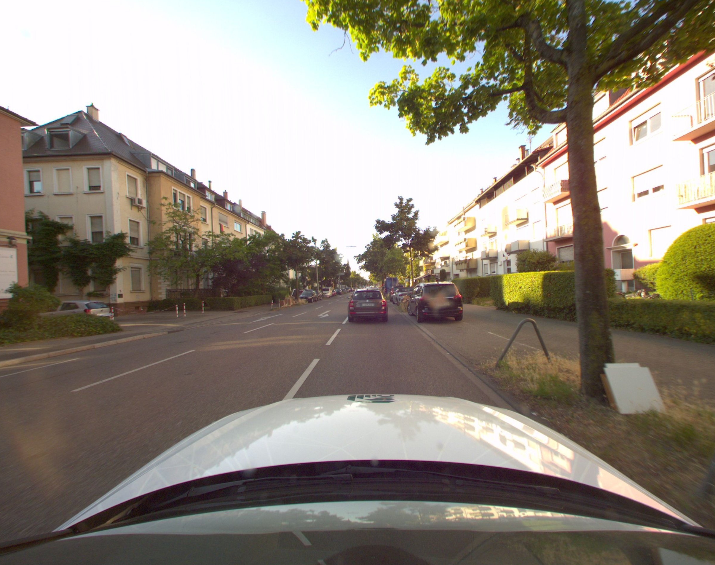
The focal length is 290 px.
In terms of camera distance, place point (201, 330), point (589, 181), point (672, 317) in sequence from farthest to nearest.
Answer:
point (201, 330), point (672, 317), point (589, 181)

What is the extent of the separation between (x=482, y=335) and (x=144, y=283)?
27.1 m

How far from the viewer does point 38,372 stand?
649cm

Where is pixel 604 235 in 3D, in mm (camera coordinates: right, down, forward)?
(14934, -2803, 16804)

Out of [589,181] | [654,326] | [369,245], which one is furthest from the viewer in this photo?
[369,245]

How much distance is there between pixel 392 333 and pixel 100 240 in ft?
82.1

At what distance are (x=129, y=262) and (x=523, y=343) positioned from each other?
2757cm

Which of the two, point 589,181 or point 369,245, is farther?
point 369,245

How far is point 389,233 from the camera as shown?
61.0ft

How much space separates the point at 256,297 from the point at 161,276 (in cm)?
791

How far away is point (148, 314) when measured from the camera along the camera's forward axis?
22689mm

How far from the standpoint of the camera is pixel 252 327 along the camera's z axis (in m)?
12.2

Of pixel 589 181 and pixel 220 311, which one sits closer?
pixel 589 181

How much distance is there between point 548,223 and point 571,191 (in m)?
22.7

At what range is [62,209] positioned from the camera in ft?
72.8

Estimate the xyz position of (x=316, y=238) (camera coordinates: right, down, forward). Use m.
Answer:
(-4.63, -4.99, 33.50)

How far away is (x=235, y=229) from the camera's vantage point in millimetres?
41111

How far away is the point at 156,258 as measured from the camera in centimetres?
2523

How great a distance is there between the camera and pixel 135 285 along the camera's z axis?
23976 millimetres

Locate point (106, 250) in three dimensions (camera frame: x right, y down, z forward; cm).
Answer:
(-1795, -229, 2130)

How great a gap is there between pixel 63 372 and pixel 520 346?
9782 mm

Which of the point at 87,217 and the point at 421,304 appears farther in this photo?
the point at 87,217

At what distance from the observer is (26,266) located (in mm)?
16471
